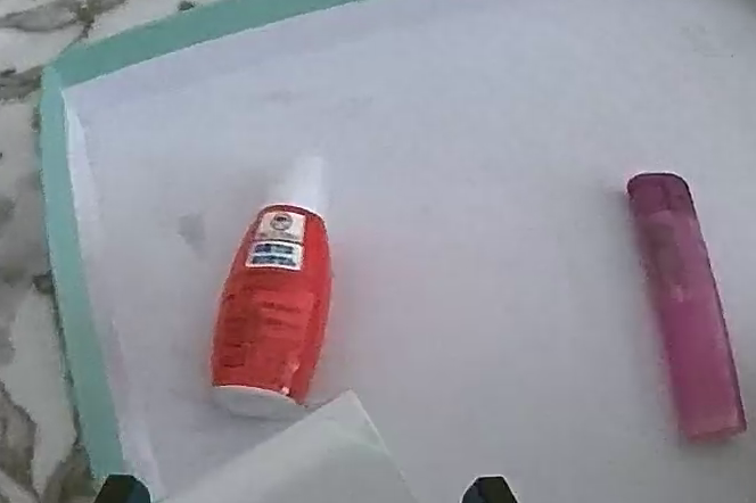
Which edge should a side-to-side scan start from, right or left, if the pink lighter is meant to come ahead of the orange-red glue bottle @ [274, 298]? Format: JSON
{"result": "right"}

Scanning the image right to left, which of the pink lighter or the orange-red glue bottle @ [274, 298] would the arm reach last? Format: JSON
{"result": "the orange-red glue bottle"}

